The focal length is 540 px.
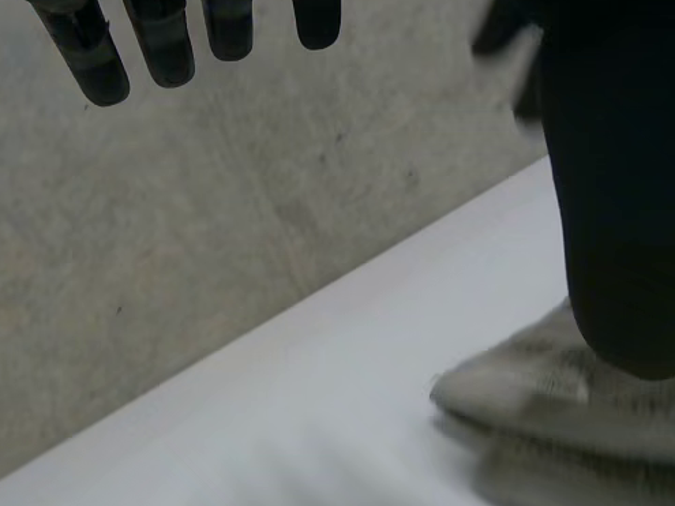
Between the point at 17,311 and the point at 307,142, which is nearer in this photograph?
the point at 17,311

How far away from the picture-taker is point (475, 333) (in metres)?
0.391

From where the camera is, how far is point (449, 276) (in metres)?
0.524

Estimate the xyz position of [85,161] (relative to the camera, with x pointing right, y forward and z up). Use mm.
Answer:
(-281, 590, 102)

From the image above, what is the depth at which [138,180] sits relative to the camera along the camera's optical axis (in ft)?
2.013

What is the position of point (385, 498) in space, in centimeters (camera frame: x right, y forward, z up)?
(2.4, 26.9, -12.3)

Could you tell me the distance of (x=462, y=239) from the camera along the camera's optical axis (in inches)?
24.76

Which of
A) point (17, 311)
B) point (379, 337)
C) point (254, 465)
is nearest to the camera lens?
point (254, 465)

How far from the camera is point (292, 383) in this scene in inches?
17.63

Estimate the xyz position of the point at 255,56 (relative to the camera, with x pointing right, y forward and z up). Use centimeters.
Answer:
(-10.3, 66.9, 24.8)

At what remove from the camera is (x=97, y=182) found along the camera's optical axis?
1.955 ft

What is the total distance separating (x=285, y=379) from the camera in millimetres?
460

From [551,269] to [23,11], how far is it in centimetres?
59.3

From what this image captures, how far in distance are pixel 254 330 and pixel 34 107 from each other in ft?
1.150

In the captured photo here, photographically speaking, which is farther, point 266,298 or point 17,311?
point 266,298

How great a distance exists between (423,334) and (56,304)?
405 mm

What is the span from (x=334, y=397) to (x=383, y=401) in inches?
1.86

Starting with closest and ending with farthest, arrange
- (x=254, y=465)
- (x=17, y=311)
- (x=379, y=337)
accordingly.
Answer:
1. (x=254, y=465)
2. (x=379, y=337)
3. (x=17, y=311)

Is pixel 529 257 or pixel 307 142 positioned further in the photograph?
pixel 307 142

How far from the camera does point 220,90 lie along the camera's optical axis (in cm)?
65.1

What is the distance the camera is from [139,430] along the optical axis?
507 millimetres

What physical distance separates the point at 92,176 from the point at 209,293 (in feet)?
0.617

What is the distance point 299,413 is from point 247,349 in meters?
0.218
